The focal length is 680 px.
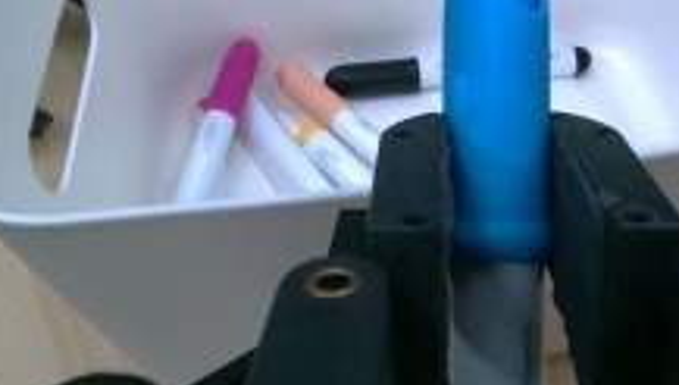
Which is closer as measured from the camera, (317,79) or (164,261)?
(164,261)

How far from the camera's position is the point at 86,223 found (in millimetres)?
145

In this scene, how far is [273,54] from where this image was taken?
344 millimetres

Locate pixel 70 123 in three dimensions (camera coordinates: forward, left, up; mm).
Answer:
(369, 135, 36)

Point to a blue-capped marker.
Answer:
(495,101)

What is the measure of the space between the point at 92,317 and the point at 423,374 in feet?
0.45

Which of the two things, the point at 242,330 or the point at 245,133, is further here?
the point at 245,133

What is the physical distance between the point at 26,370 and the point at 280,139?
13.7 centimetres

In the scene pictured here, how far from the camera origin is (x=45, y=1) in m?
0.23

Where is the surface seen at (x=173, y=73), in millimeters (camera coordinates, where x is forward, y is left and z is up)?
(328, 76, 56)

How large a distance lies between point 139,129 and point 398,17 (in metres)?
0.13

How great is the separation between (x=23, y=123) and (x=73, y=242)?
0.07 metres

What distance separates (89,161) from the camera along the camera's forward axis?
0.24m

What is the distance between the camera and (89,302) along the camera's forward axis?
182 millimetres

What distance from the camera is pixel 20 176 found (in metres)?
0.20

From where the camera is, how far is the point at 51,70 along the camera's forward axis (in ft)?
1.29

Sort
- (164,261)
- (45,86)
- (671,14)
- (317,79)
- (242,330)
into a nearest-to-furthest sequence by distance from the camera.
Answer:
(164,261)
(242,330)
(671,14)
(317,79)
(45,86)

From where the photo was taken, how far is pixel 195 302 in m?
0.18
